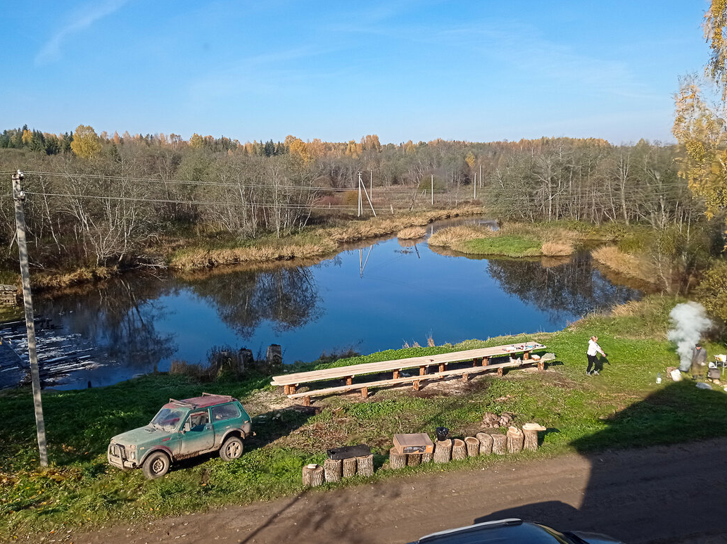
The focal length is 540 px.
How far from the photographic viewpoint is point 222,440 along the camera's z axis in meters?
12.1

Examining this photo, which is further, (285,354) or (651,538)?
(285,354)

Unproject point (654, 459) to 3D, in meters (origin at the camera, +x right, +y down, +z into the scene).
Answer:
(6.28, 4.05, 11.63)

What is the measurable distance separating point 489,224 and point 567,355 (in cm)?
5287

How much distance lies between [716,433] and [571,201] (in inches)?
2185

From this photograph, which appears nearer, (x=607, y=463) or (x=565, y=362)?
(x=607, y=463)

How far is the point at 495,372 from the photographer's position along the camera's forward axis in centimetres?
1858

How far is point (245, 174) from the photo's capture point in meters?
54.4

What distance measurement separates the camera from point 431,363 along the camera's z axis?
17.7m

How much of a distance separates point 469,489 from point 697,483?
450 cm

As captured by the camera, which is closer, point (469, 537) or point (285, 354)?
point (469, 537)

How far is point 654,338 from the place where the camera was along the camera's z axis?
2122 cm

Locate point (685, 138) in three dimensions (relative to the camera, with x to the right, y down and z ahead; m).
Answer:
(10.85, -4.51, 18.13)

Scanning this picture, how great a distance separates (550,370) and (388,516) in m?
10.7

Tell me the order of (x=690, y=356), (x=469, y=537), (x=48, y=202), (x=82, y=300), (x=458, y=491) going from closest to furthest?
(x=469, y=537) < (x=458, y=491) < (x=690, y=356) < (x=82, y=300) < (x=48, y=202)

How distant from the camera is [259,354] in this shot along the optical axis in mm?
25245

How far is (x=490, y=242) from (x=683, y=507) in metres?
46.4

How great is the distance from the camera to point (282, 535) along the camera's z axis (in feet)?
29.8

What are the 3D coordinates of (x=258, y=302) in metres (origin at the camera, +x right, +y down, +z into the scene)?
(-7.08, 2.03, 36.38)

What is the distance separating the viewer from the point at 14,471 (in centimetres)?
1153

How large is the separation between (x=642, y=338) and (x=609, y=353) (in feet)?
9.48

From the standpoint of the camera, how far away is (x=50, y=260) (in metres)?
41.1

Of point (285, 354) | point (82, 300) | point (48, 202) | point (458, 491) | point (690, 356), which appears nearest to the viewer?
point (458, 491)
